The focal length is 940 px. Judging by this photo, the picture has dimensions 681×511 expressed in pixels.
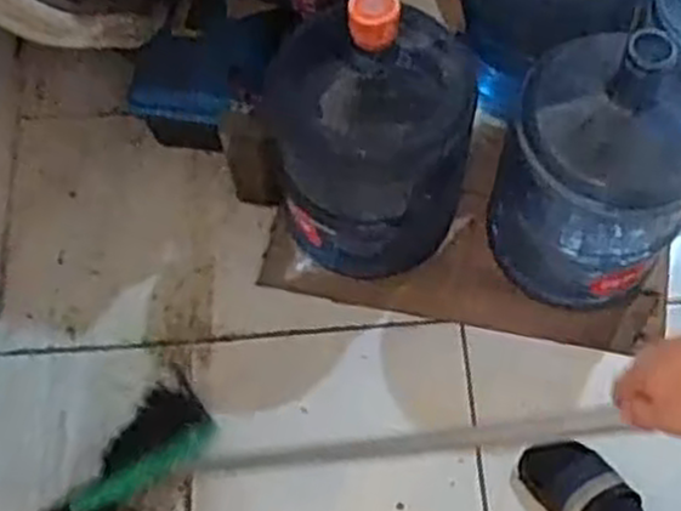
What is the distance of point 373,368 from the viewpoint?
53.14 inches

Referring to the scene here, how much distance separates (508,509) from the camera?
50.09 inches

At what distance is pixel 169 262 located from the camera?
1435 millimetres

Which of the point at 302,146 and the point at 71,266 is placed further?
the point at 71,266

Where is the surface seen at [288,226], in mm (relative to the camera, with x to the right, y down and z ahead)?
(-78, -45, 1435)

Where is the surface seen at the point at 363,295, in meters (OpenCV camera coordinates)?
(0.035, 0.058, 1.393)

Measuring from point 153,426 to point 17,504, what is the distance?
0.193m

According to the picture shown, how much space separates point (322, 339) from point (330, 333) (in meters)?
0.015

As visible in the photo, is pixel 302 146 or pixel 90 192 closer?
pixel 302 146

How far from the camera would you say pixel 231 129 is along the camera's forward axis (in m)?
1.286

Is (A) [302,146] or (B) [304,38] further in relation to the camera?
(B) [304,38]

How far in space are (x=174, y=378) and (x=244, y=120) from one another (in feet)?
1.241

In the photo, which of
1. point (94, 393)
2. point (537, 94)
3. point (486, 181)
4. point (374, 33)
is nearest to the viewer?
point (374, 33)

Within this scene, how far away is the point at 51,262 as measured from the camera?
1411 millimetres

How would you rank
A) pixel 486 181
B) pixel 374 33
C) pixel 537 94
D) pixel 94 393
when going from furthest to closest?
pixel 486 181 > pixel 94 393 > pixel 537 94 > pixel 374 33

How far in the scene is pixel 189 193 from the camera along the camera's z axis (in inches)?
58.51

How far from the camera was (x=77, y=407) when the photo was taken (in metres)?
1.314

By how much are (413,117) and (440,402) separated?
17.19 inches

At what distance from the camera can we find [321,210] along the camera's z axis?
4.083ft

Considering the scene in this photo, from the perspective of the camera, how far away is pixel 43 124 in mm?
1503

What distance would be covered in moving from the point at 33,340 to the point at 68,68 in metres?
0.468

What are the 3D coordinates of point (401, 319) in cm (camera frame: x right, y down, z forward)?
(9.0, 9.3, 137.7)

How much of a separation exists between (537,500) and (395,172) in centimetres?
49.8
